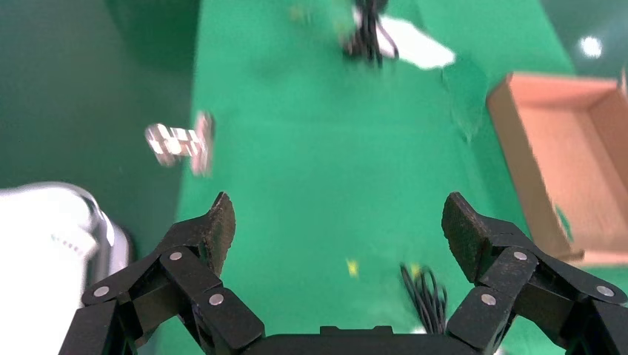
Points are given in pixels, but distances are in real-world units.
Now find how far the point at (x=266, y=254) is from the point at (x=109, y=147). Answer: 23.1 cm
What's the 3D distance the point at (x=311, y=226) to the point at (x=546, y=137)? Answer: 37.0 cm
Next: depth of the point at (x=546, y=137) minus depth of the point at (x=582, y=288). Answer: 37.1 cm
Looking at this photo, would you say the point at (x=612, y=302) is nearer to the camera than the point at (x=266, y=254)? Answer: Yes
